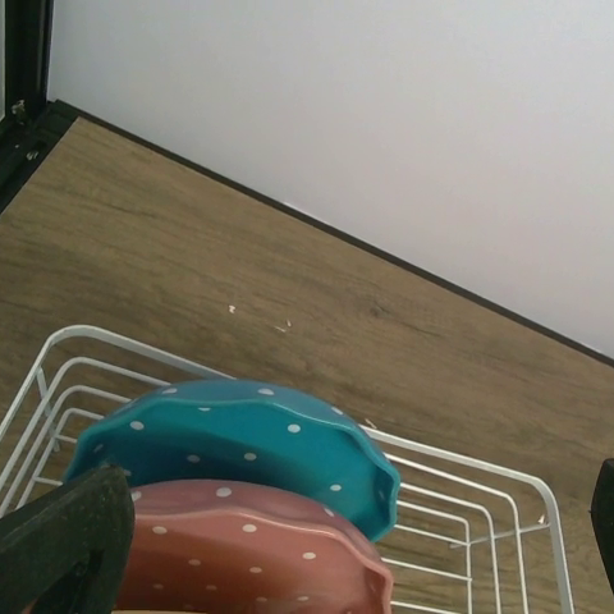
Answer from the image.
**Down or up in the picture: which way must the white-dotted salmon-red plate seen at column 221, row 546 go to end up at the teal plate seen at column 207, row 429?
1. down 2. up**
2

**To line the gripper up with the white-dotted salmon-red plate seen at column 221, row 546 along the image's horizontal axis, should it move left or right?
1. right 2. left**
2

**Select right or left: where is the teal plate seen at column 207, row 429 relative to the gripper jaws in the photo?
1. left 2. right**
1

